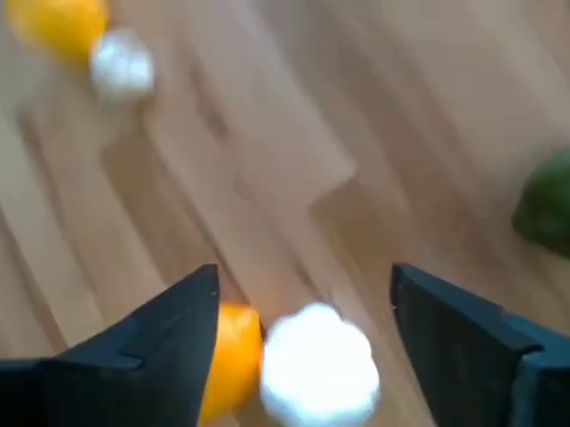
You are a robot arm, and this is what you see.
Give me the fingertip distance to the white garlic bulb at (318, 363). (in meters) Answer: Around 0.067 meters.
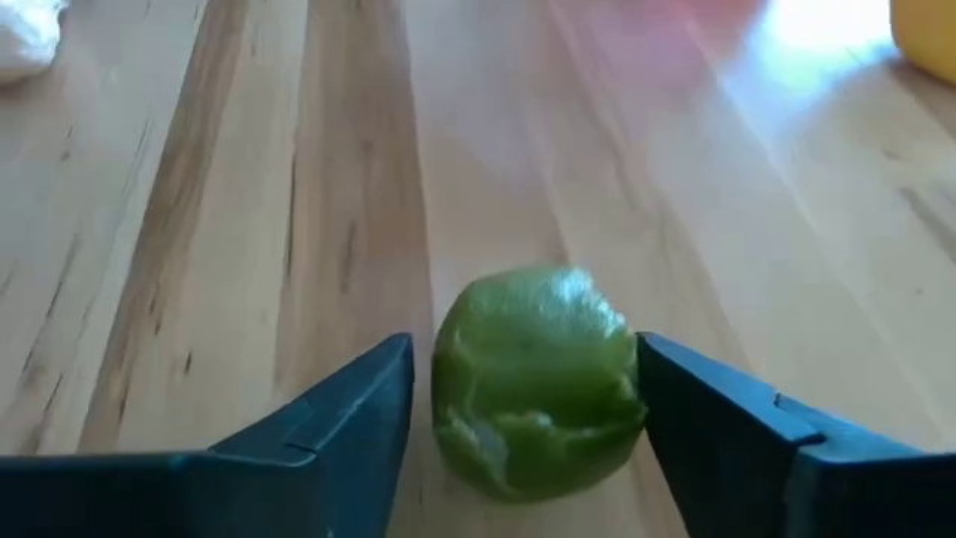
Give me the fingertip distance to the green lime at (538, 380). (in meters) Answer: Around 0.020 meters.
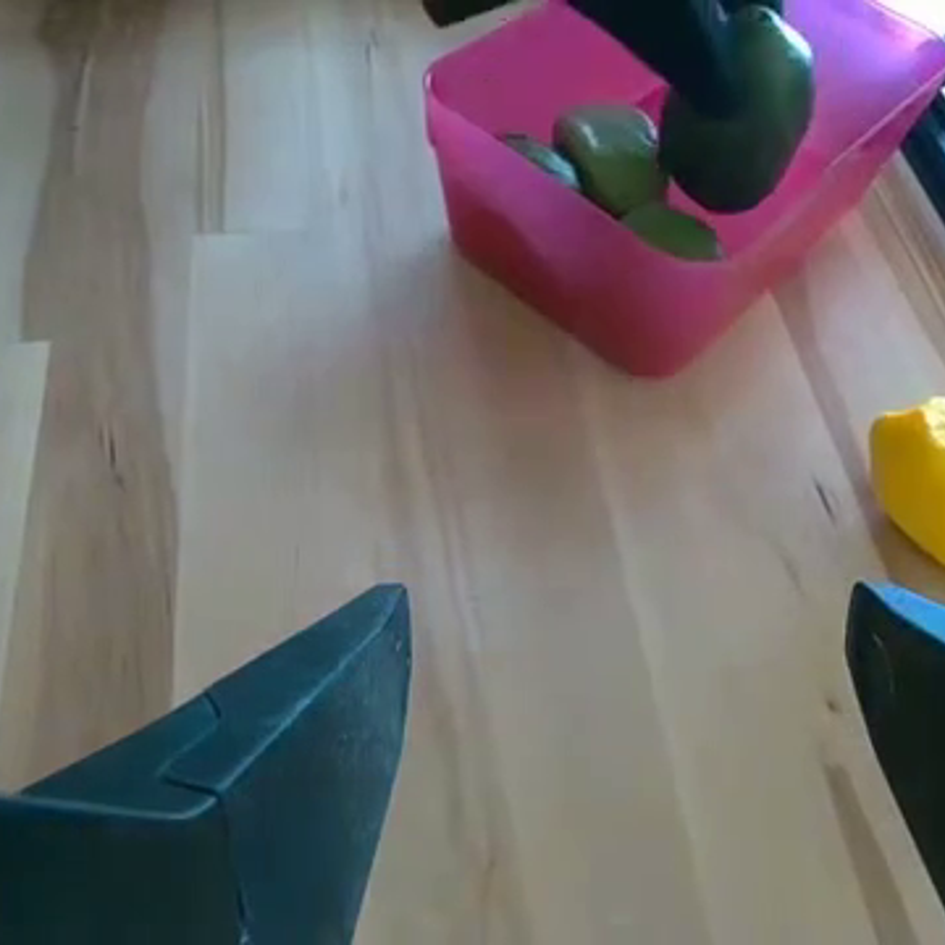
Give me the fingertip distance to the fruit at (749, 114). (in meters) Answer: Around 0.224 meters.
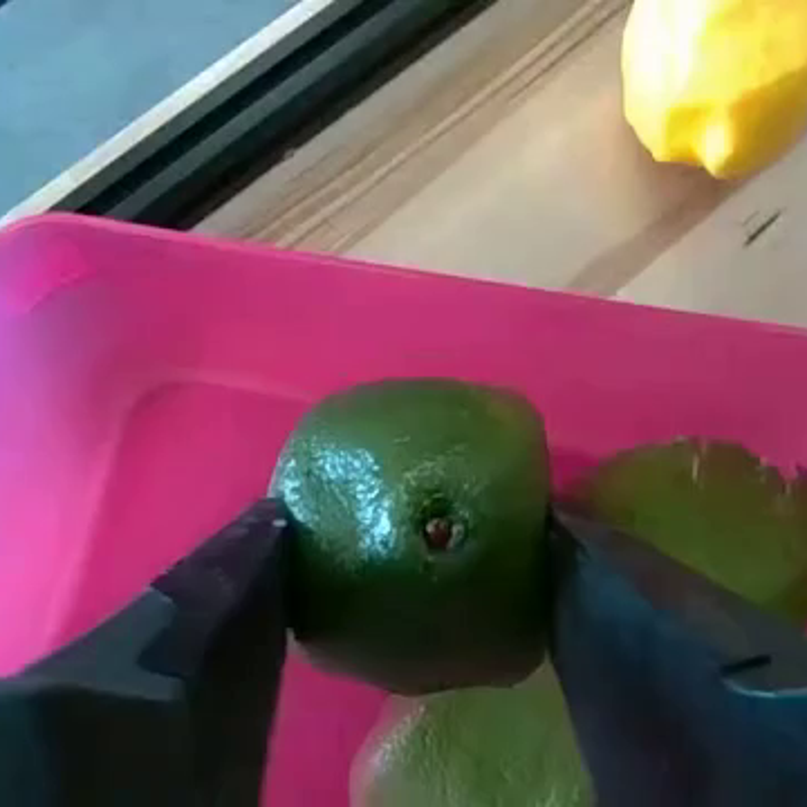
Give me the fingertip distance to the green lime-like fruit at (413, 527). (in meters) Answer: Around 0.020 meters.
